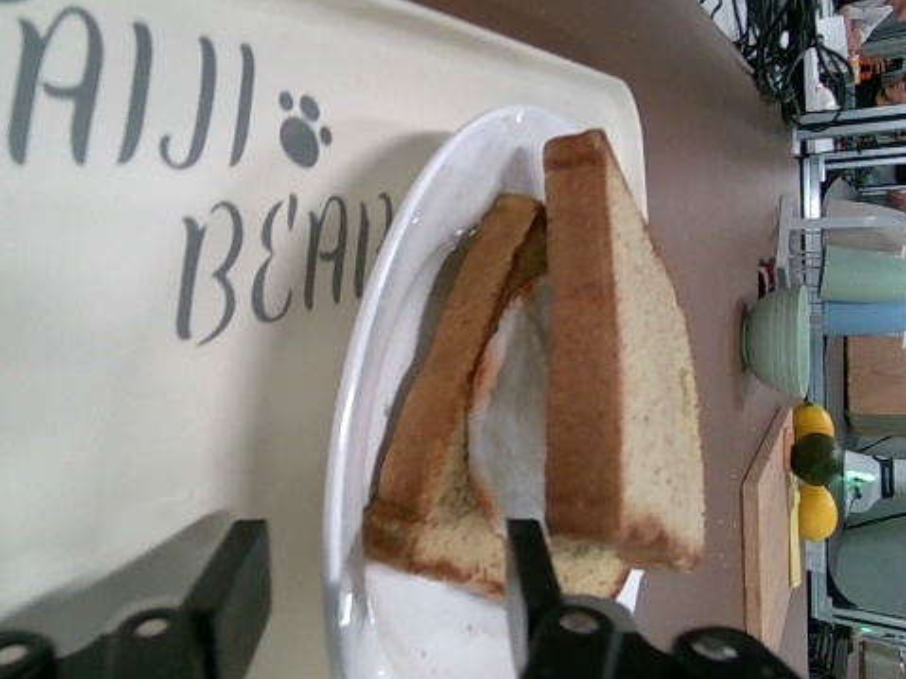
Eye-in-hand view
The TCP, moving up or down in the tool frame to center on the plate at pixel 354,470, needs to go 15 mm up.
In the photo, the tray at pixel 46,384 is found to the left of the gripper.
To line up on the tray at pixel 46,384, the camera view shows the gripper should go up.
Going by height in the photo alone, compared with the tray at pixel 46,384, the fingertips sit lower.
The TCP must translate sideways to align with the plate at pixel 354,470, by 8 mm left.
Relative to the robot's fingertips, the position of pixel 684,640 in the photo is lower.
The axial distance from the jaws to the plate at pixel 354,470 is 13 mm.
